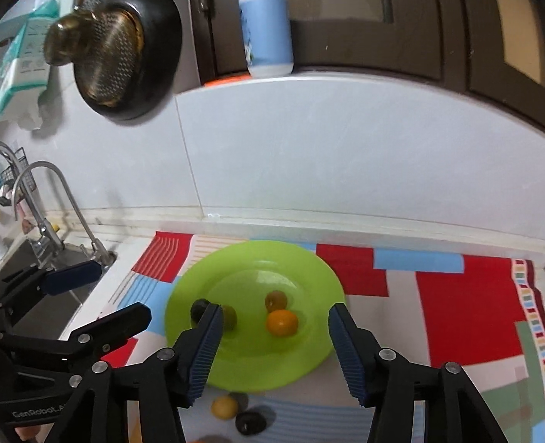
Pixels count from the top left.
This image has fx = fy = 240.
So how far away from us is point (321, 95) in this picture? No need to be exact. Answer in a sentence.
Seen from the camera, point (321, 95) lies at a depth of 24 cm.
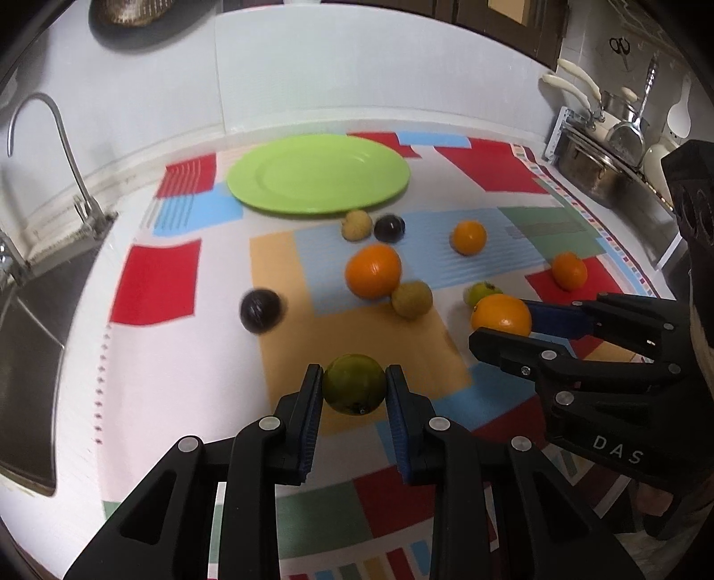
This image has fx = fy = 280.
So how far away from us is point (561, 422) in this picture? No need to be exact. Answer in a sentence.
Seen from the camera, point (561, 422) lies at a depth of 6 cm.
